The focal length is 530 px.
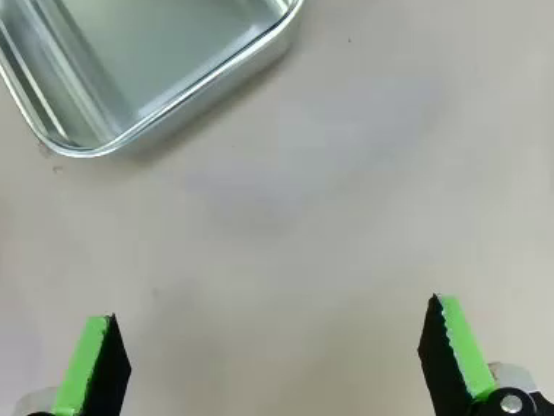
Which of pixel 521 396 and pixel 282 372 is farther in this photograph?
pixel 282 372

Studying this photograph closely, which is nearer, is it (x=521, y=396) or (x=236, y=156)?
(x=521, y=396)

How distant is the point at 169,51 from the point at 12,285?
14.5cm

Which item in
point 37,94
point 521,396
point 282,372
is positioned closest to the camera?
point 521,396

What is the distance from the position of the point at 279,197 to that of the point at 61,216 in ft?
0.354

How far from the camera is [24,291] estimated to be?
24.9cm

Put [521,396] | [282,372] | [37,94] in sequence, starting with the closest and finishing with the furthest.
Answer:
[521,396] → [37,94] → [282,372]

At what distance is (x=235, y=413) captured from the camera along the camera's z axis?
238mm

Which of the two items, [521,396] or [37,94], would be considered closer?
[521,396]

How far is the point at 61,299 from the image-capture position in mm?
247

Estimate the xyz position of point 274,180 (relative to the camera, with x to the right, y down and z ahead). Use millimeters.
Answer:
(-1, -12, 239)

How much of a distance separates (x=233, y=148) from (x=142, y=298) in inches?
3.28

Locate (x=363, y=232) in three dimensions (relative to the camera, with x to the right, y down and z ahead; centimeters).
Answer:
(3.9, 1.1, 23.5)

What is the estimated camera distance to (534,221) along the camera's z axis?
0.228 meters

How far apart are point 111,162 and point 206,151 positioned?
47mm

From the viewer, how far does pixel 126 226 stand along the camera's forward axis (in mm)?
245

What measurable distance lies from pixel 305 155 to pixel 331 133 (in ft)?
0.051

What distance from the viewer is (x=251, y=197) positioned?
0.240 meters

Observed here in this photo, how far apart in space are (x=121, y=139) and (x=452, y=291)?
0.157 m

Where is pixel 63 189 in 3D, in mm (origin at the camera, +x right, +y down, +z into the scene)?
(-106, -9, 248)

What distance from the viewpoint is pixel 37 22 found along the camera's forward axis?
0.799 ft

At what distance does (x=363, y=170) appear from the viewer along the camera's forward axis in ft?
0.773

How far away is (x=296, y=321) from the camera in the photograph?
0.237 metres
